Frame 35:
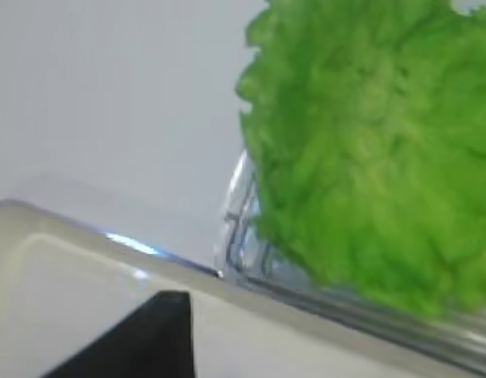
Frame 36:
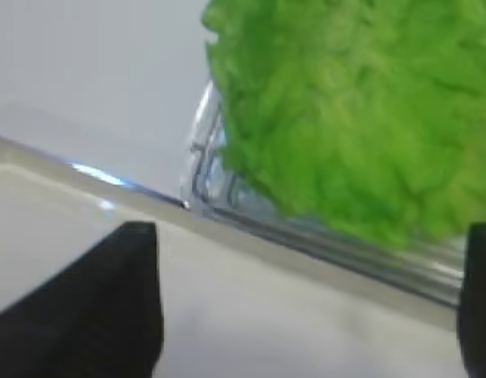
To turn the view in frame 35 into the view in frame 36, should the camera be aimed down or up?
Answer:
Down
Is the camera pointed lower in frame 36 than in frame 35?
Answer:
Yes
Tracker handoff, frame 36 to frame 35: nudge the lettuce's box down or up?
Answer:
Down
